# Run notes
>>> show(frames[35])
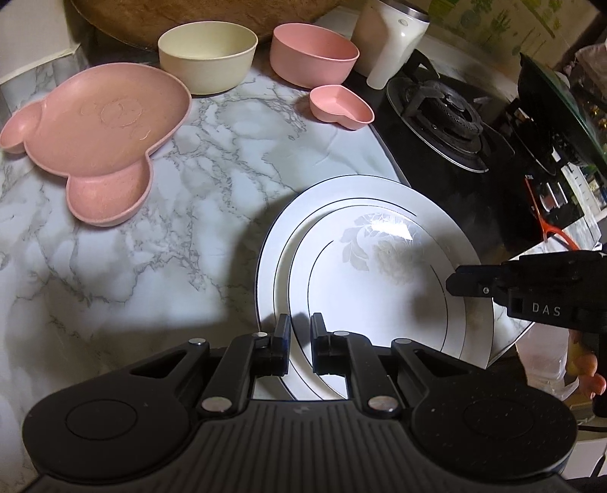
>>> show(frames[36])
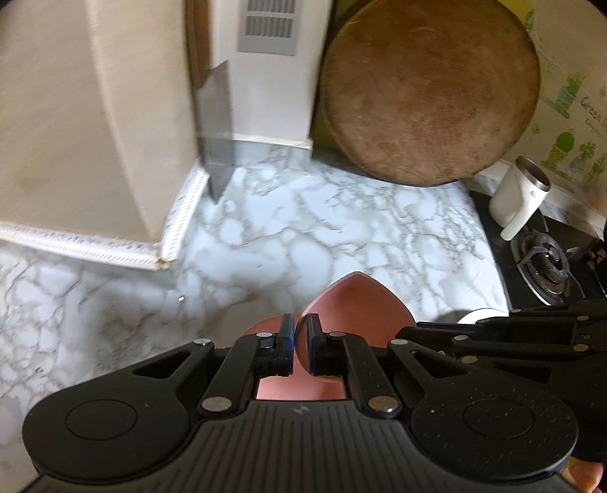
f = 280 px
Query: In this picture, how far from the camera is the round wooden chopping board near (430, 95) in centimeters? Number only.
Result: 33.3
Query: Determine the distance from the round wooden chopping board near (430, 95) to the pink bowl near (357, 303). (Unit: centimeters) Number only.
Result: 34.4
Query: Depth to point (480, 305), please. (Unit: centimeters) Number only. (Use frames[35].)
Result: 20.6
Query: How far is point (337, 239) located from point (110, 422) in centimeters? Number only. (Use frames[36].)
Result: 37.1
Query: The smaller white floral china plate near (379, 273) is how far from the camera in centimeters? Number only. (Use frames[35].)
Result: 21.6
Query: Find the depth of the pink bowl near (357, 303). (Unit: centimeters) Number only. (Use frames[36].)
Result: 16.6
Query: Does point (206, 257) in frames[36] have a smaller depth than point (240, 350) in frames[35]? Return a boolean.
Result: False
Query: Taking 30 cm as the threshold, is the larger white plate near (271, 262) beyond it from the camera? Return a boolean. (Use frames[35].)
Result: False
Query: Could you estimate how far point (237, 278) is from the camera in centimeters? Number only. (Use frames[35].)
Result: 19.9
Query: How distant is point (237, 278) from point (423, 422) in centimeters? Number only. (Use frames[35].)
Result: 16.7
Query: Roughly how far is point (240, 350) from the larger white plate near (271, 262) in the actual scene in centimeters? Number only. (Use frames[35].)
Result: 8.9
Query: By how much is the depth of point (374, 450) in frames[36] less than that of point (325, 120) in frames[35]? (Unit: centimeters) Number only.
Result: 24.3
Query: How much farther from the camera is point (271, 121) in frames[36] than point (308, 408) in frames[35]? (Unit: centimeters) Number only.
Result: 34.4
